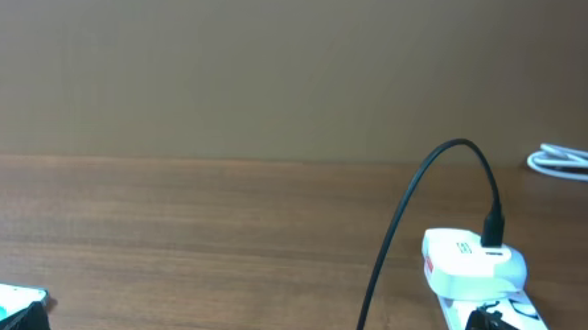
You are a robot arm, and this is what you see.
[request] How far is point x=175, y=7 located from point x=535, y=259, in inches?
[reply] Just about 20.1 in.
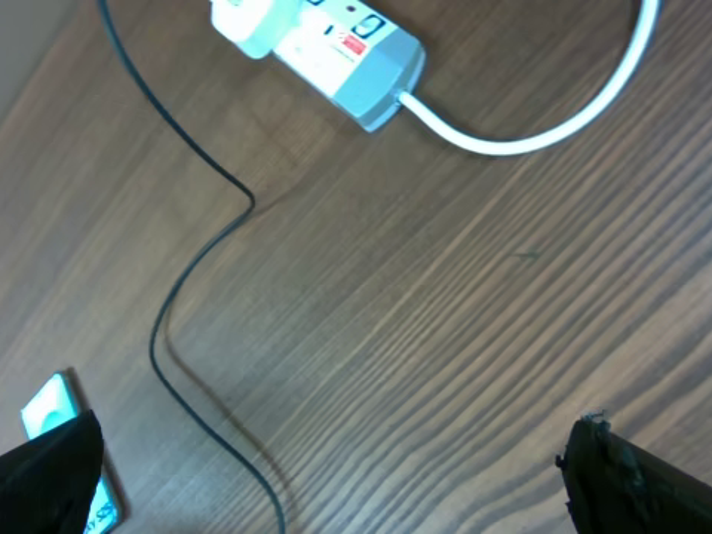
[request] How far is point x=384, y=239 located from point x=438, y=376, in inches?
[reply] Just about 3.7 in.
